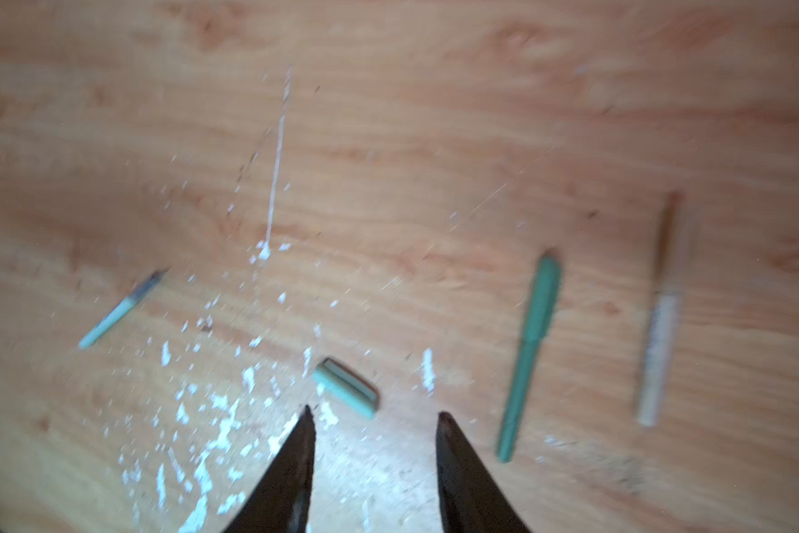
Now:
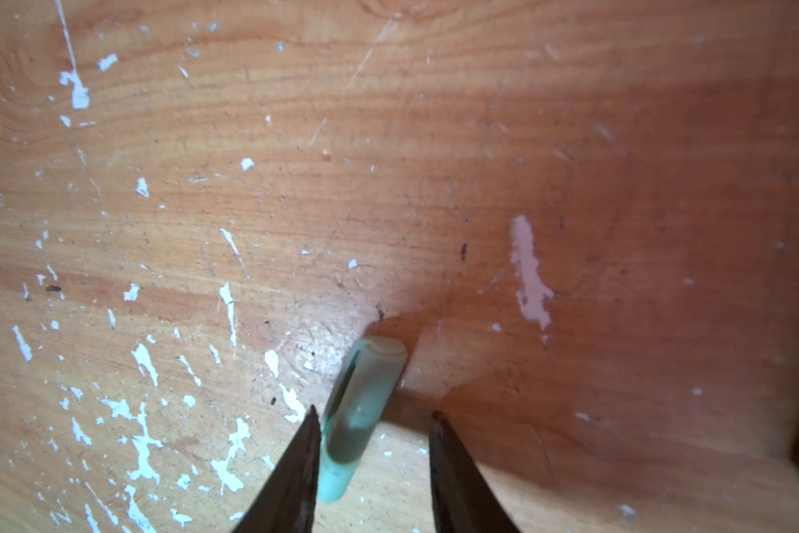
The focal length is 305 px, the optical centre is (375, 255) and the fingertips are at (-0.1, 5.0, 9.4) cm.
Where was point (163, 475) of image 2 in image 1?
[233, 446]
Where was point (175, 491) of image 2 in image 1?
[236, 457]
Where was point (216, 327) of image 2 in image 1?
[297, 367]
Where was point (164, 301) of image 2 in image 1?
[273, 349]
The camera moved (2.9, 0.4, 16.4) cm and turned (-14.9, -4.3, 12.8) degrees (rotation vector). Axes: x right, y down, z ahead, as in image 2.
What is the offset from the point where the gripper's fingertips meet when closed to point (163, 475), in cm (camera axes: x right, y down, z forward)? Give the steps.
Match in image 1: (233, 446)
Lens distortion: small
Without the rotation = (233, 446) rotated by (14.9, 4.3, -12.8) degrees = (306, 366)
Disparity in x = 306 - 163 = 143 px
Pixels from centre = 306 - 375 = -69 px
Depth = (focal length · move right - pixels from centre · move ahead) / disparity = (305 · 2.9 - (-69) · 16.4) / 143 = (884.5 - (-1131.6)) / 143 = 2016.1 / 143 = 14.1 cm
Right of the camera ≈ -9.8 cm
Down from the camera ≈ 9.6 cm
From the fingertips = (right, down, depth) - fingertips = (-9.8, 9.6, 14.1) - (-0.1, 5.0, 9.4) = (-9.7, 4.6, 4.7) cm
Between the fingers? no
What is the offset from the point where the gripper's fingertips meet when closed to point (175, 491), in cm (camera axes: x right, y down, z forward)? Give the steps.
Match in image 1: (236, 457)
Lens distortion: small
Without the rotation = (236, 457) rotated by (14.9, 4.3, -12.8) degrees = (311, 374)
Disparity in x = 311 - 175 = 136 px
Pixels from centre = 311 - 375 = -64 px
Depth = (focal length · move right - pixels from centre · move ahead) / disparity = (305 · 2.9 - (-64) · 16.4) / 136 = (884.5 - (-1049.6)) / 136 = 1934.1 / 136 = 14.2 cm
Right of the camera ≈ -9.3 cm
Down from the camera ≈ 10.3 cm
From the fingertips = (right, down, depth) - fingertips = (-9.3, 10.3, 14.2) - (-0.1, 5.0, 9.4) = (-9.2, 5.3, 4.8) cm
Between the fingers? no
